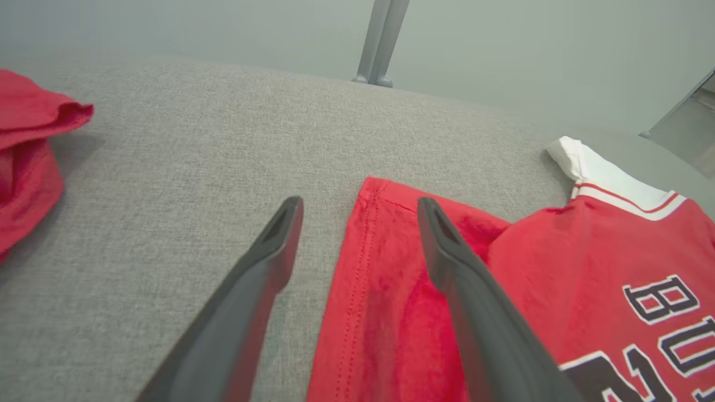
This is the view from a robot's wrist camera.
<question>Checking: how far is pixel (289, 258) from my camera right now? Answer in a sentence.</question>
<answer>Pixel (289, 258) sits 8.5 cm from the camera.</answer>
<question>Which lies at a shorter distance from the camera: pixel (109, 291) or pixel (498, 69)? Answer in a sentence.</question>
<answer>Of pixel (109, 291) and pixel (498, 69), the one in front from the camera's view is pixel (109, 291).</answer>
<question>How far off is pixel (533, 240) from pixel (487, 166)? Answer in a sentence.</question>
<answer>The direct distance between pixel (487, 166) and pixel (533, 240) works out to 9.9 cm.</answer>
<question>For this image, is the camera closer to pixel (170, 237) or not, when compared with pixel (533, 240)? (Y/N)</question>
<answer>Y</answer>
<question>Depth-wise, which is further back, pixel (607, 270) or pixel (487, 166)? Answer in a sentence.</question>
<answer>In terms of distance to the camera, between pixel (607, 270) and pixel (487, 166) the larger belongs to pixel (487, 166).</answer>
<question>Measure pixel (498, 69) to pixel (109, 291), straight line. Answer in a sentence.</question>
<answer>distance from pixel (498, 69) to pixel (109, 291) is roughly 82.1 cm</answer>
